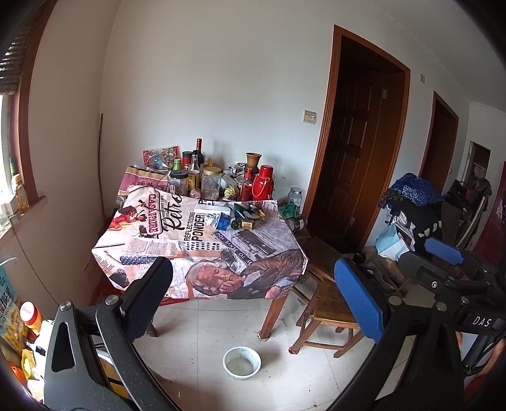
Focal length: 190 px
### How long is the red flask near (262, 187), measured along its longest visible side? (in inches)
around 6.8 in

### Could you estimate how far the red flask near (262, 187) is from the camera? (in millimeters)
around 949 mm

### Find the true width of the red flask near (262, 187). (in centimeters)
around 10.2 cm

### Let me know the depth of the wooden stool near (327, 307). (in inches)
around 30.1 in

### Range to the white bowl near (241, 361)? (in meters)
around 0.820 m

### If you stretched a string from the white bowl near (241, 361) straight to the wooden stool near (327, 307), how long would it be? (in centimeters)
around 57.9 cm

